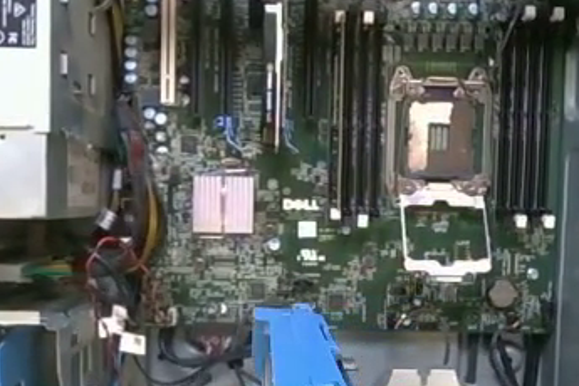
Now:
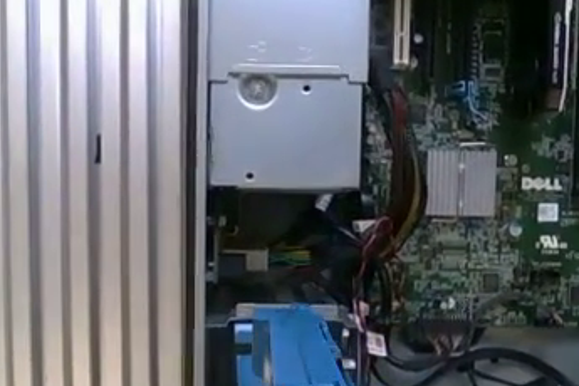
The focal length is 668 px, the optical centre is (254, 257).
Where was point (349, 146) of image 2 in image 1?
[39, 184]
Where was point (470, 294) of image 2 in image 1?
[240, 301]
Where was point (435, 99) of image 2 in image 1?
[205, 132]
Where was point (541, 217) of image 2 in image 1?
[301, 233]
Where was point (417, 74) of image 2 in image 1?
[187, 110]
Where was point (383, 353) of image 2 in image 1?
[142, 351]
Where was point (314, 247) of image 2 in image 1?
[75, 261]
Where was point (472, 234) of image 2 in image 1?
[240, 248]
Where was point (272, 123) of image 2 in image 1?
out of view
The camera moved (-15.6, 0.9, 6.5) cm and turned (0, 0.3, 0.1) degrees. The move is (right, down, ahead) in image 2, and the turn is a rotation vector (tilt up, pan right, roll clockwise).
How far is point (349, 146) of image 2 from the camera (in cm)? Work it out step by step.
In image 1: (39, 184)
Lens distortion: small
Without the rotation = (39, 184) rotated by (0, -0.3, -0.1) degrees = (35, 184)
Parallax in x = 35 - 349 = -314 px
Pixels from centre = 35 - 254 = -219 px
Depth = (focal length * move right - pixels from centre * move ahead) / parallax = (668 * (-15.6) - (-219) * 6.5) / (-314) = (-10420.8 - (-1423.5)) / (-314) = -8997.3 / (-314) = 28.7 cm
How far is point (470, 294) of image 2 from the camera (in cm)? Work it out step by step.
In image 1: (240, 301)
Lens distortion: small
Without the rotation = (240, 301) rotated by (0, -0.3, -0.1) degrees = (237, 301)
Parallax in x = 237 - 470 = -233 px
Pixels from centre = 237 - 254 = -17 px
Depth = (focal length * move right - pixels from centre * move ahead) / parallax = (668 * (-15.6) - (-17) * 6.5) / (-233) = (-10420.8 - (-110.5)) / (-233) = -10310.3 / (-233) = 44.3 cm
